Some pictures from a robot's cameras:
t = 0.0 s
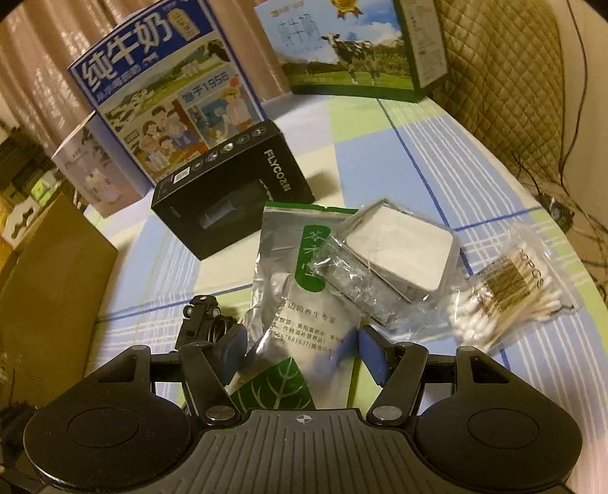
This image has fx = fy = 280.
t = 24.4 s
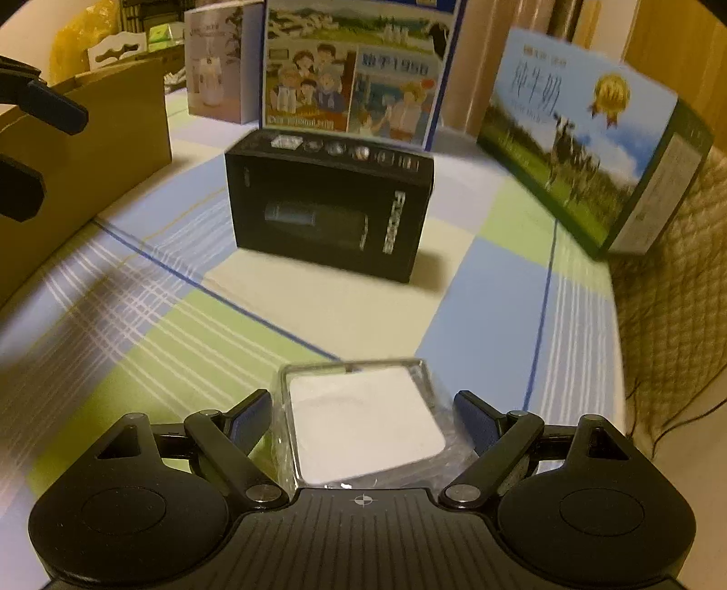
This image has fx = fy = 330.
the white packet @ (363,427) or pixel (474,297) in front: the white packet @ (363,427)
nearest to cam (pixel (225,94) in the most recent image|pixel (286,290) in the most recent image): pixel (286,290) in the most recent image
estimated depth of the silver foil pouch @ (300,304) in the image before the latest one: 13.1 cm
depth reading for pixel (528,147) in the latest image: 35.1 cm
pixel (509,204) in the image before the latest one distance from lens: 18.4 cm
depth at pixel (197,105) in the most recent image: 40.5 cm
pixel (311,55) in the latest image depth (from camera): 30.7 cm
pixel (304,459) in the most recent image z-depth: 10.6 cm
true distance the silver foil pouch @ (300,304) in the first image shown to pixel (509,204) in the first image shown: 18.9 cm
